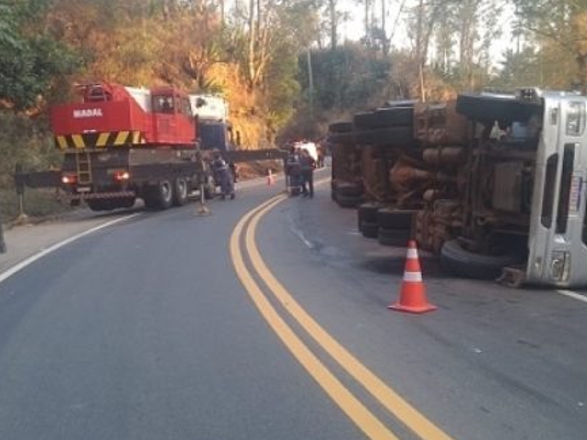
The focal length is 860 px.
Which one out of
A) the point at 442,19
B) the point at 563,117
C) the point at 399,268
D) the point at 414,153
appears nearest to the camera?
the point at 563,117

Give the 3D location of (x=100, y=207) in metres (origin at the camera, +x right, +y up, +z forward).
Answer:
(-5.22, 0.33, 23.21)

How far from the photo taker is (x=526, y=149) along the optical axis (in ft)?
33.0

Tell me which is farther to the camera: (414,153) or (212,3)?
(212,3)

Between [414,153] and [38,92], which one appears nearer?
[414,153]

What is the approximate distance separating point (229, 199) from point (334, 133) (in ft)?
20.8

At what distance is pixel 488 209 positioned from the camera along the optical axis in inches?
425

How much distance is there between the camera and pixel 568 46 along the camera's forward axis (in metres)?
32.6

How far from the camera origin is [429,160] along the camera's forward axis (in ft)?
40.4

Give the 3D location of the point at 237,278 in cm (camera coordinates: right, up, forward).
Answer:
(-68, -72, 1061)

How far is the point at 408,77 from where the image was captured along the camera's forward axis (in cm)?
6311

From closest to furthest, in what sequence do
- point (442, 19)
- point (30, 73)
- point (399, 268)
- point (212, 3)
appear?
point (399, 268)
point (30, 73)
point (212, 3)
point (442, 19)

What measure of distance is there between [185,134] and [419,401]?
21335 mm

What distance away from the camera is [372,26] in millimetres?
74557

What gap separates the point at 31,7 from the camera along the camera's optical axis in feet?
84.8

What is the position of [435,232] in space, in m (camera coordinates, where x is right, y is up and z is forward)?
(1.97, -0.17, 12.02)

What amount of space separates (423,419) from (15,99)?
2407cm

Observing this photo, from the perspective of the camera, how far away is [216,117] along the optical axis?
101 feet

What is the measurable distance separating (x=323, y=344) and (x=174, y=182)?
1788 centimetres

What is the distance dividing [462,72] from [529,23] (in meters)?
29.0

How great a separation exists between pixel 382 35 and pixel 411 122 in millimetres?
63117

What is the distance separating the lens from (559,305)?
880cm

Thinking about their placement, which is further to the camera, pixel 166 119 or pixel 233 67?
pixel 233 67
